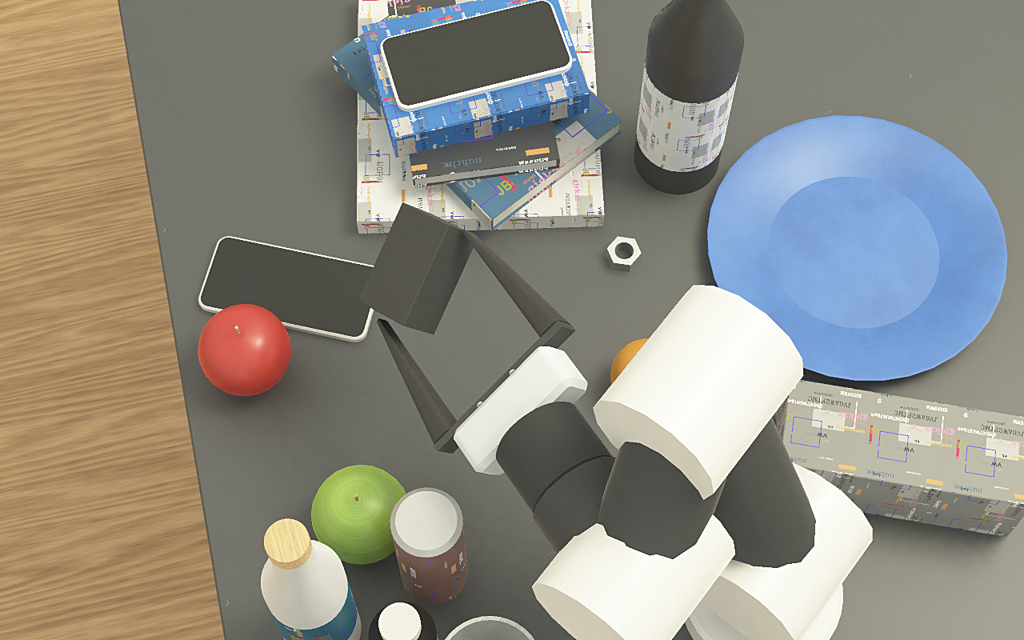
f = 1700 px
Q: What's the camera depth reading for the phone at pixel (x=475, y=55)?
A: 1.44m
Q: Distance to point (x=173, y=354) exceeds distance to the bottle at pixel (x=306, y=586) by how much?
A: 0.95m
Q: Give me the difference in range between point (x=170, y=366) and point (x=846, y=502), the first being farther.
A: 0.91m
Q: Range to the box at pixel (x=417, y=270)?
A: 1.25m
